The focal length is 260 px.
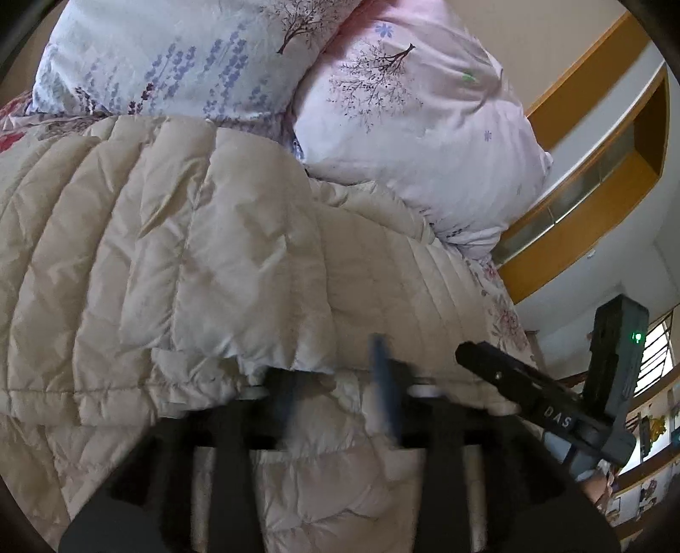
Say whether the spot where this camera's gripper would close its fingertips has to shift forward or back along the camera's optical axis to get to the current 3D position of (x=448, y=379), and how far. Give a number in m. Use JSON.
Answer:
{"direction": "forward", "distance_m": 0.087}

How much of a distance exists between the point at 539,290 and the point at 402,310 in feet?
5.716

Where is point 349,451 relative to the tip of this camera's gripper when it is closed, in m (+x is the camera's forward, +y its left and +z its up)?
(0.003, -0.007, -0.071)

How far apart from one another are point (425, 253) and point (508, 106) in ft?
1.042

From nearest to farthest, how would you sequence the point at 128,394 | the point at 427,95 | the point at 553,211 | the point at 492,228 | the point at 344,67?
1. the point at 128,394
2. the point at 344,67
3. the point at 427,95
4. the point at 492,228
5. the point at 553,211

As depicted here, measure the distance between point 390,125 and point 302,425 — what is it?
31.0cm

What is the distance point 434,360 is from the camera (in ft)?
0.688

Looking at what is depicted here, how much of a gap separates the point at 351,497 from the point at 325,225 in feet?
0.664

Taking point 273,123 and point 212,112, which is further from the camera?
point 273,123

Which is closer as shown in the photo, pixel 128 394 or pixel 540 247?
pixel 128 394

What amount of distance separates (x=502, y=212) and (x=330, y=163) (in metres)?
0.326

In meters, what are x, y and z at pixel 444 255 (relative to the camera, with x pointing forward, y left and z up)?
(0.336, -0.144, 0.030)

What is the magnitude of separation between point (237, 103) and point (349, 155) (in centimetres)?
14.2

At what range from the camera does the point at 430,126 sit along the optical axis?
28.6 cm

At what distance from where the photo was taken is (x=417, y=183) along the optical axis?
0.327m

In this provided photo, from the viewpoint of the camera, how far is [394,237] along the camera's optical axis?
285 millimetres

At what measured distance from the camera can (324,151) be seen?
27.9 cm

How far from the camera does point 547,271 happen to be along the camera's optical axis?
1.317m

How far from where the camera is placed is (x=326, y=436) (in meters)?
0.132

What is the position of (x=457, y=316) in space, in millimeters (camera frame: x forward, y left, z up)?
(270, -133, -43)

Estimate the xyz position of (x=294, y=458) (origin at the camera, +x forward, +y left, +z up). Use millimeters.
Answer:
(113, 24, -96)

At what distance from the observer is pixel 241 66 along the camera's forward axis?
0.603 ft

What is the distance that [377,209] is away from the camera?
0.998 ft

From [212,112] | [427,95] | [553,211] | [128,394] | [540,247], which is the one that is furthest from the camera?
[540,247]

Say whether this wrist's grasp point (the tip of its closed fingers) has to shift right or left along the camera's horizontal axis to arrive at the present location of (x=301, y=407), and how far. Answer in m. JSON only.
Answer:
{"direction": "left", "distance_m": 0.021}

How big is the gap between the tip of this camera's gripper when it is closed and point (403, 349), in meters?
0.080
